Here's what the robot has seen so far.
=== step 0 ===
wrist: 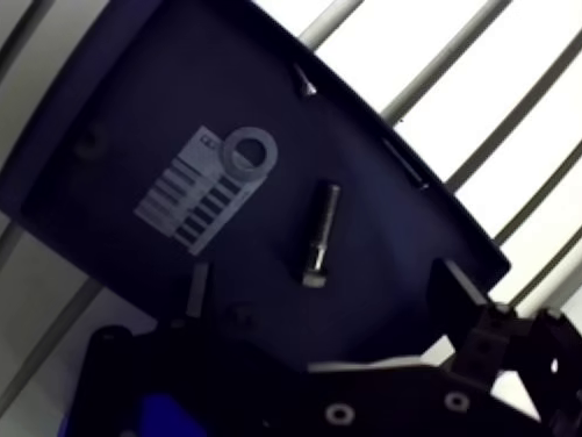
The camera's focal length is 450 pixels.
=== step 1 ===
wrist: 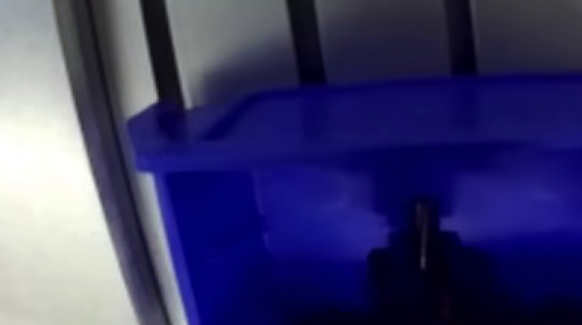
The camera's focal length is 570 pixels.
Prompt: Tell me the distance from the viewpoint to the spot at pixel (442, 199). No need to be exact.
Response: 19 cm, roughly.

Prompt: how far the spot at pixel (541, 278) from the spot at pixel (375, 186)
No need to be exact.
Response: About 7 cm, straight-line.

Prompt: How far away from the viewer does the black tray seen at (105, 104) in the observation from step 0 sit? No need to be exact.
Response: The camera is 17 cm from the black tray seen at (105, 104) in the observation from step 0.

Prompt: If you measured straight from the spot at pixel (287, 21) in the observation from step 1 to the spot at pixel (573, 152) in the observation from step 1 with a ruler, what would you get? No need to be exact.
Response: Estimated: 11 cm.

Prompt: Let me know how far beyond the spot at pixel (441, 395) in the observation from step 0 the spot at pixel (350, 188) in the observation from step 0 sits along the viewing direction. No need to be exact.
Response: Something like 11 cm.

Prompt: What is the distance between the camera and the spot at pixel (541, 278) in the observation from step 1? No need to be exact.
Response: Its depth is about 19 cm.

